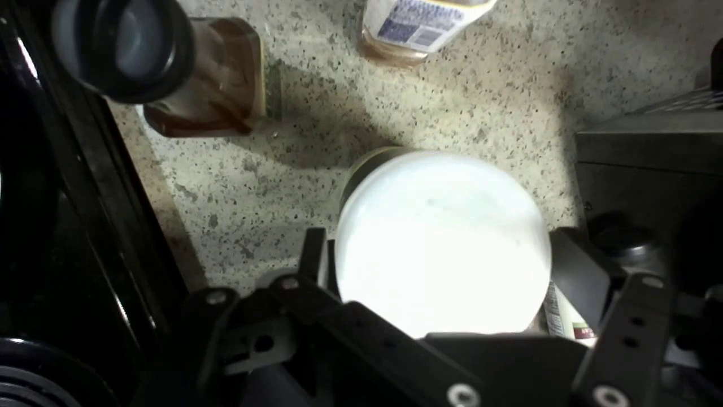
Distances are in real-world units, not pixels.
the point at (674,227) distance from the point at (270,60)	323 millimetres
larger camera distance the point at (565,99) or the point at (478,339)	The point at (565,99)
estimated 3D distance, the point at (633,138) to the point at (565,99)	100 millimetres
